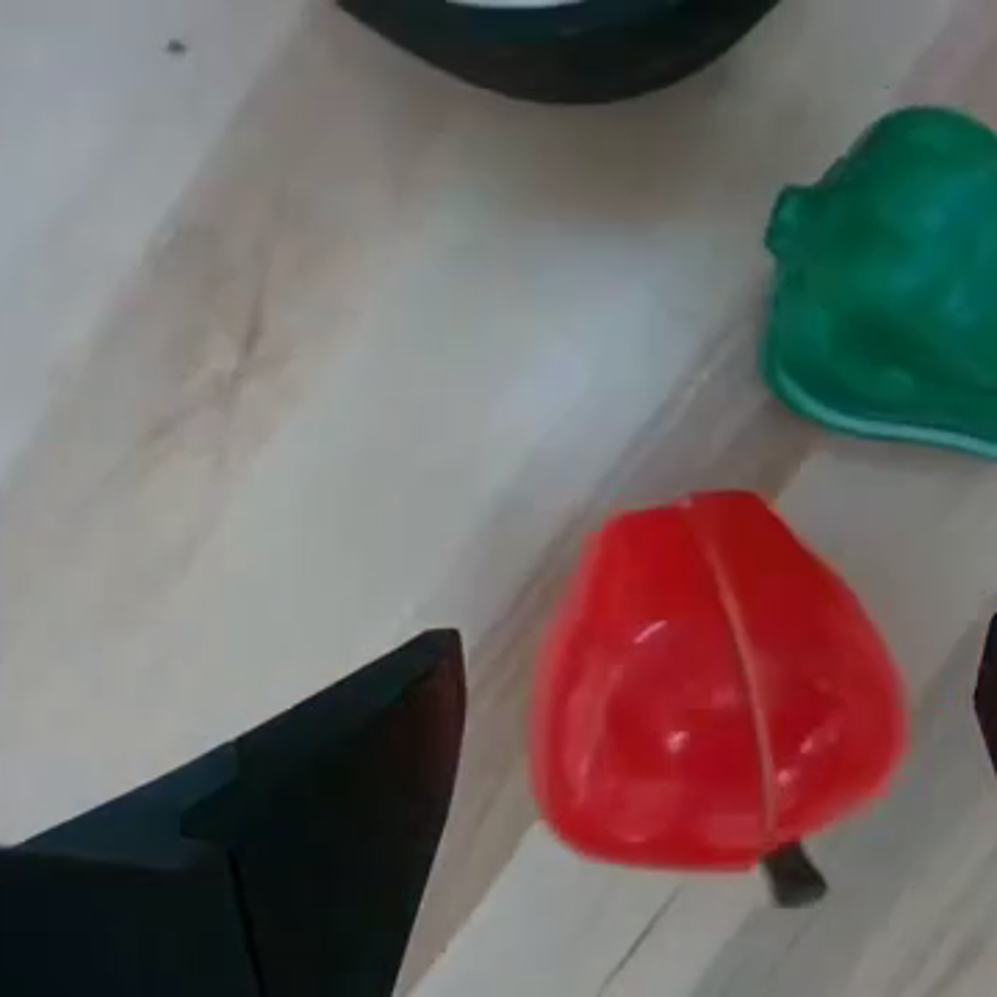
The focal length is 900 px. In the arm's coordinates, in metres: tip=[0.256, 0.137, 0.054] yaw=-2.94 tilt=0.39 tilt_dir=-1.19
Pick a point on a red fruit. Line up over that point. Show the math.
Red fruit: at (713, 688)
Going straight down, the gripper lands at: (713, 648)
Error right in the image ≈ 0.000 m
Error up in the image ≈ -0.005 m
Image right, in the arm's axes = (cos(yaw), sin(yaw)) = (cos(-2.94), sin(-2.94)) = (-0.980, -0.200)
Image up, in the arm's axes = (-sin(yaw), cos(yaw)) = (0.200, -0.980)
Move = error right · image right + error up · image up = 0.000 · (-0.980, -0.200) + (-0.005) · (0.200, -0.980) = (-0.001, 0.005) m
Goal = tip + move = (0.256, 0.137) + (-0.001, 0.005) = (0.255, 0.142) m
Distance to move = √((-0.001)² + 0.005²) = 0.005 m
Lined up already (within 0.02 m)? 0.005 < 0.02, so yes
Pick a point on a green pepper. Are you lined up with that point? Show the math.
Green pepper: at (940, 278)
Going straight down, the gripper lands at: (713, 648)
Error right in the image ≈ 0.032 m
Error up in the image ≈ 0.052 m
Image right, in the arm's axes = (cos(yaw), sin(yaw)) = (cos(-2.94), sin(-2.94)) = (-0.980, -0.200)
Image up, in the arm's axes = (-sin(yaw), cos(yaw)) = (0.200, -0.980)
Move = error right · image right + error up · image up = 0.032 · (-0.980, -0.200) + 0.052 · (0.200, -0.980) = (-0.021, -0.057) m
Goal = tip + move = (0.256, 0.137) + (-0.021, -0.057) = (0.235, 0.080) m
Distance to move = √((-0.021)² + (-0.057)²) = 0.061 m
Lined up (within 0.02 m)? 0.061 ≥ 0.02, so no
